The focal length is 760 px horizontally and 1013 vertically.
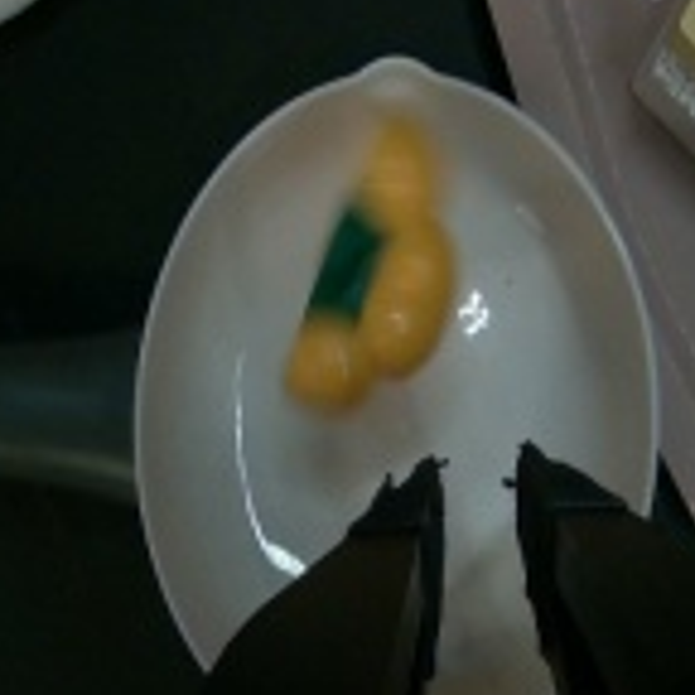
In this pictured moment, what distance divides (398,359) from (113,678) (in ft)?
0.338

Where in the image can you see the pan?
(393, 369)

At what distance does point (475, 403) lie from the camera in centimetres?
17.9

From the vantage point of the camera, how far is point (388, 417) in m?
0.181

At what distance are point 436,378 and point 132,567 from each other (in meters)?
0.090

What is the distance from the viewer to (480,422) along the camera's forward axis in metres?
0.180

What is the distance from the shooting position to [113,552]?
0.205 meters

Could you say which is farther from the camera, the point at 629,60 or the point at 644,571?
the point at 629,60

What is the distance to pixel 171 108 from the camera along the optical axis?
20.0 cm

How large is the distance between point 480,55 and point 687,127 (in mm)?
53

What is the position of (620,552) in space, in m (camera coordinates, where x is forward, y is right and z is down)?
(0.097, 0.036, 0.020)

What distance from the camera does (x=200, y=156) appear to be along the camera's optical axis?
7.86 inches

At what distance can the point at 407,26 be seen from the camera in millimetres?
194

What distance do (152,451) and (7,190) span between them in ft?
0.242

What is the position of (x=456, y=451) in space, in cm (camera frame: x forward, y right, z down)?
(18.1, 2.6, 1.9)

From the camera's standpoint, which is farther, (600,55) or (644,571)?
(600,55)

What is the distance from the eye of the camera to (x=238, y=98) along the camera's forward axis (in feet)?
0.650
